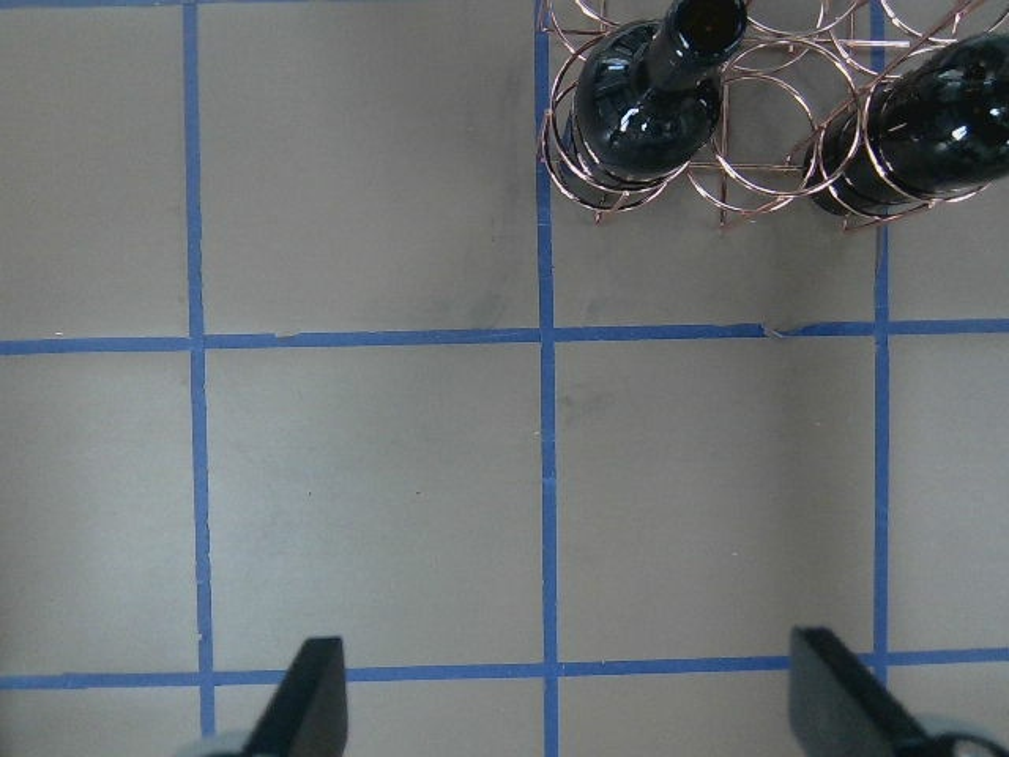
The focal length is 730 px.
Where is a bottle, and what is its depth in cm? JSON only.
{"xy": [937, 126], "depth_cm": 35.5}
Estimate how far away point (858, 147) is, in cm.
41.4
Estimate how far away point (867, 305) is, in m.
0.516
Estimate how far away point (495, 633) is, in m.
0.520
